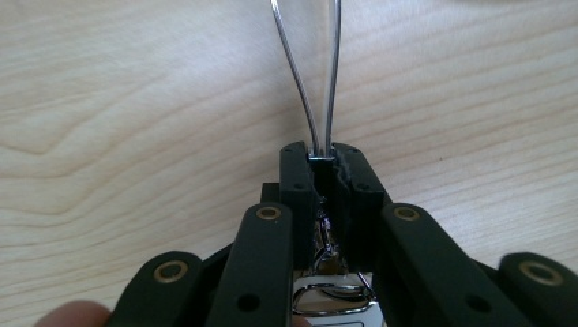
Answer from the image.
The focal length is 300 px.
Figure out the depth difference between the spot at [331, 297] and the closer pixel [560, 286]
Report lengths in metres. Return JSON.
Answer: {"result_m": 0.040}
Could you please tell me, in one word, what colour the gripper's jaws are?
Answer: Black
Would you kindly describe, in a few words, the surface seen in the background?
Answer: Light wood-grain surface
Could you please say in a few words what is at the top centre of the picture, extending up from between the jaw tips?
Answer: Two thin metal wires
